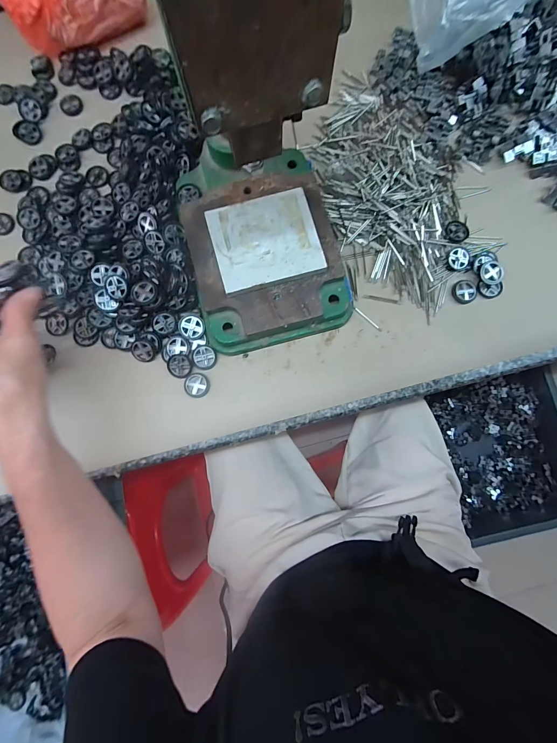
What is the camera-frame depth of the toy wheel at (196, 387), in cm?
34.6
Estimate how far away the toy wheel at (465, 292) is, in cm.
36.2
